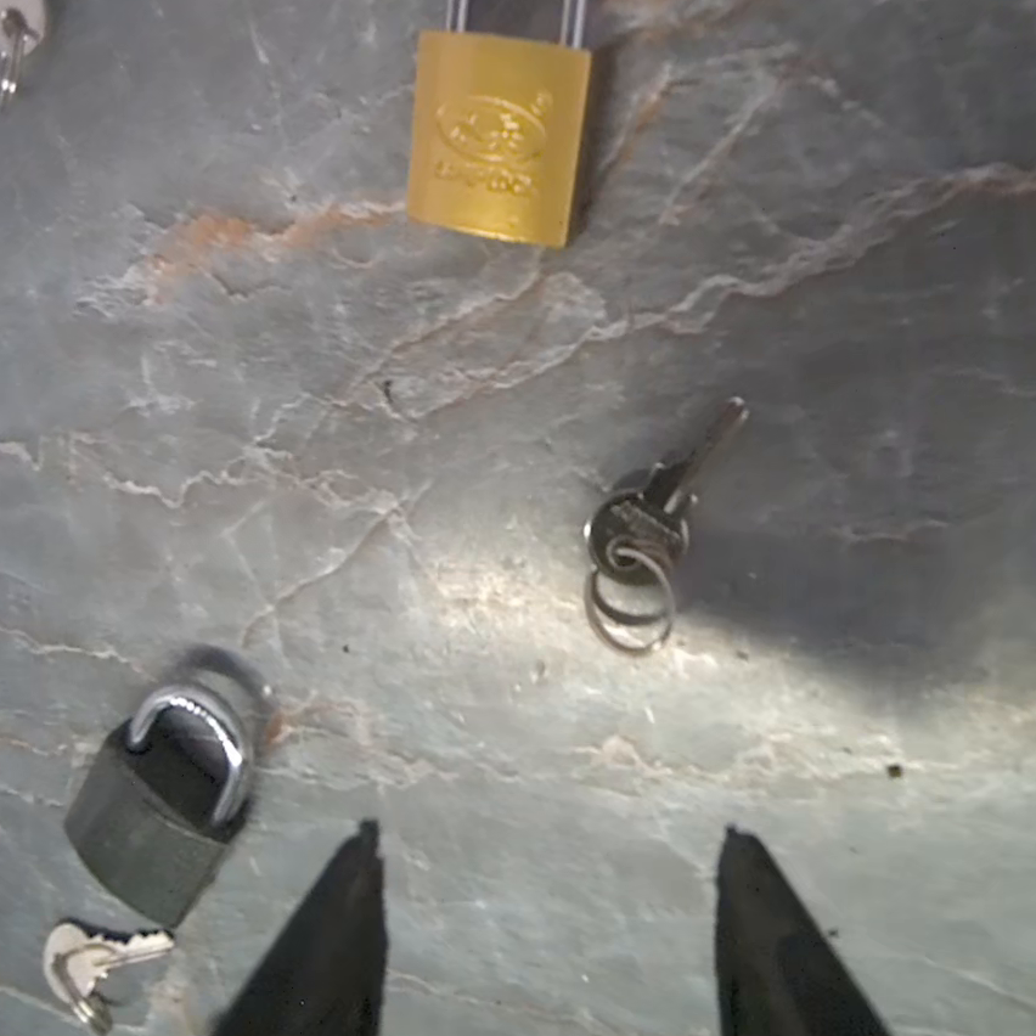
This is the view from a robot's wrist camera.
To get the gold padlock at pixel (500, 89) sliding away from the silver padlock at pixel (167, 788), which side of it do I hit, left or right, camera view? Left
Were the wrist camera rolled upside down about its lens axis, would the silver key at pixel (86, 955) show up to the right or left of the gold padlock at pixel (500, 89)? Right
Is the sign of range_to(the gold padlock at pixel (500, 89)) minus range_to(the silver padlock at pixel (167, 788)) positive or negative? Negative
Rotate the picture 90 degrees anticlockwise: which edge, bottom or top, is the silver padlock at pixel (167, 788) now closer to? Bottom
